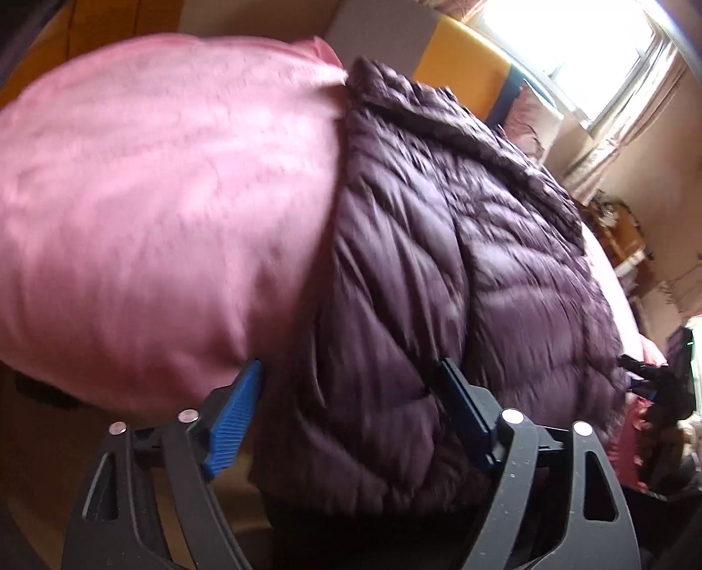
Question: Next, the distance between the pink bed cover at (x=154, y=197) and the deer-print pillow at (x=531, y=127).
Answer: 1.299 m

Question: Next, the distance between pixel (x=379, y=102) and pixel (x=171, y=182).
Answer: 0.224 m

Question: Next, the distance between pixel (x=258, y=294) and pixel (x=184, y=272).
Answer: 0.033 m

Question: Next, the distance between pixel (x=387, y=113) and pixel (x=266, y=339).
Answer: 0.253 m

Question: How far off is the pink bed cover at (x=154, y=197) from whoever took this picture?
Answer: 0.104 m

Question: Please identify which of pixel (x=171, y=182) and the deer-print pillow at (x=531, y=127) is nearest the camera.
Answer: pixel (x=171, y=182)

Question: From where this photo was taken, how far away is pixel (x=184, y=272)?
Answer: 0.096 m

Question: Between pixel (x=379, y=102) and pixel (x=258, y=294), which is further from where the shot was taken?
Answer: pixel (x=379, y=102)

